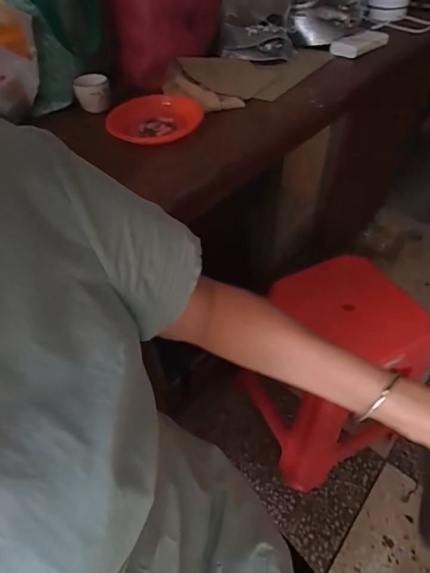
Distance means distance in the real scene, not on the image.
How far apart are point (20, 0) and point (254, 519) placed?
2.667ft

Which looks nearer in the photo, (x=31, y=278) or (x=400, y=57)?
(x=31, y=278)

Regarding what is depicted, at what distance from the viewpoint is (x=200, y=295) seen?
1.246 feet

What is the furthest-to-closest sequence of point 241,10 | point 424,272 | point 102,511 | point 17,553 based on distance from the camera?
1. point 424,272
2. point 241,10
3. point 102,511
4. point 17,553

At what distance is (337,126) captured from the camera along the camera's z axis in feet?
3.15

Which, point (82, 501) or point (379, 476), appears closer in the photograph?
point (82, 501)

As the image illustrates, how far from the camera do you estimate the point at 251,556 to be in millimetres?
378

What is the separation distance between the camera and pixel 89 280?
8.35 inches

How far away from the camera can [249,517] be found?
402 mm

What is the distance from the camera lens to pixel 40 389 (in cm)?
18.0

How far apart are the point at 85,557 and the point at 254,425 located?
94.7cm

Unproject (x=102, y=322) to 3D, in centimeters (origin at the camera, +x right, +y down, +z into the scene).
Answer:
(-6.7, 2.1, 21.3)

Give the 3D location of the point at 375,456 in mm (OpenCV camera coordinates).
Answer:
(456, 483, 1023)

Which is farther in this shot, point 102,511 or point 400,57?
point 400,57

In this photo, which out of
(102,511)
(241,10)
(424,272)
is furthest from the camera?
(424,272)

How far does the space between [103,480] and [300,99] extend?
2.600 ft

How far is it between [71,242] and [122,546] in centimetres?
18.0

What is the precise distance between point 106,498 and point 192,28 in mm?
866

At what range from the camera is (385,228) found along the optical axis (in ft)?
5.37

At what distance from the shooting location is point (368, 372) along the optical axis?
296 millimetres

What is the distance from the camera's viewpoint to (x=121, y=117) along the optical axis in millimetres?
674

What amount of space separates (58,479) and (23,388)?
0.05 metres

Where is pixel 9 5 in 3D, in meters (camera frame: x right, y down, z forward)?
(-0.324, -0.443, 0.568)
